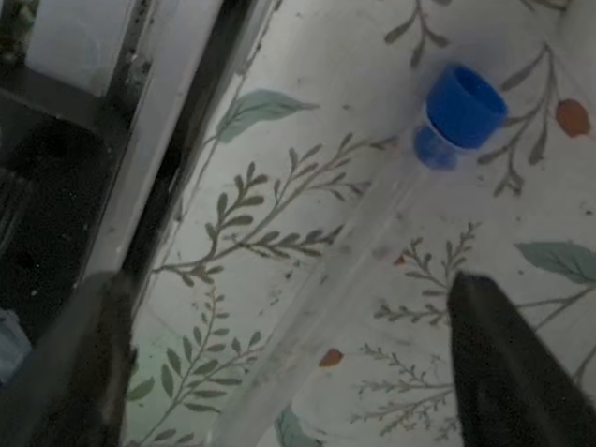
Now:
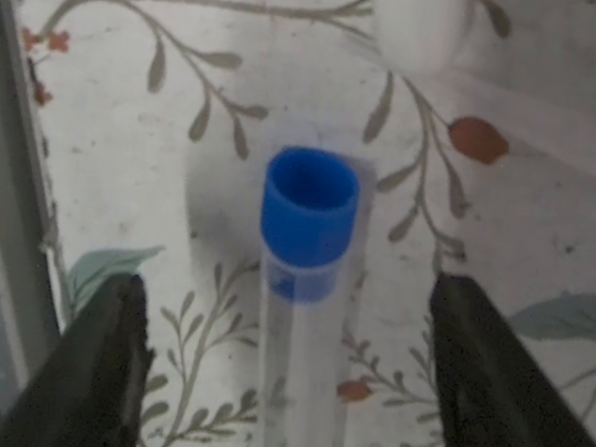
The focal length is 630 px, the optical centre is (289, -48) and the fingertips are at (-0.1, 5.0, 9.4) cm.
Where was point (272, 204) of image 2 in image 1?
[450, 94]
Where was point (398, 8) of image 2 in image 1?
[595, 14]
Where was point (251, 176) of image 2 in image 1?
[412, 82]
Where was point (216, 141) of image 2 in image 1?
[401, 48]
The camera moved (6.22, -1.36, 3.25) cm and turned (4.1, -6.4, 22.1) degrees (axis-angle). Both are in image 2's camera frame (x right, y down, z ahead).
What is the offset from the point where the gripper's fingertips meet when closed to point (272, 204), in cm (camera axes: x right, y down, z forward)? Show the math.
Same point in image 1: (450, 94)
Lens distortion: small
Without the rotation = (450, 94) rotated by (-4.1, 6.4, -22.1) degrees = (583, 58)
Shift in x = 583 − 272 = 311 px
Pixels from centre = 583 − 289 = 294 px
Depth = (focal length × move right − pixels from centre × move ahead) / shift = (630 × 6.22 − 294 × 3.25) / 311 = (3918.6 − 955.5) / 311 = 2963.1 / 311 = 9.5 cm
Right of the camera ≈ -0.3 cm
Down from the camera ≈ 3.6 cm
From the fingertips = (right, down, depth) − fingertips = (-0.3, 3.6, 9.5) − (-0.1, 5.0, 9.4) = (-0.2, -1.4, 0.1) cm
Would closing now pinch that exact spot? maybe
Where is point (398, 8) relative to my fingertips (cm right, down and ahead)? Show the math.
Same point in image 1: (595, 14)
Lens distortion: small
Without the rotation = (595, 14) rotated by (-4.1, 6.4, -22.1) degrees = (697, -78)
Shift in x = 697 − 398 = 299 px
Pixels from centre = 697 − 289 = 408 px
Depth = (focal length × move right − pixels from centre × move ahead) / shift = (630 × 6.22 − 408 × 3.25) / 299 = (3918.6 − 1326) / 299 = 2592.6 / 299 = 8.7 cm
Right of the camera = (x − centre x) × depth / focal length = (398 − 289) × 8.7 / 630 = 1.5 cm
Down from the camera = (y − centre y) × depth / focal length = (8 − (-48)) × 8.7 / 630 = 0.8 cm
From the fingertips = (right, down, depth) − fingertips = (1.5, 0.8, 8.7) − (-0.1, 5.0, 9.4) = (1.6, -4.2, -0.7) cm
Would closing now pinch that exact spot? no
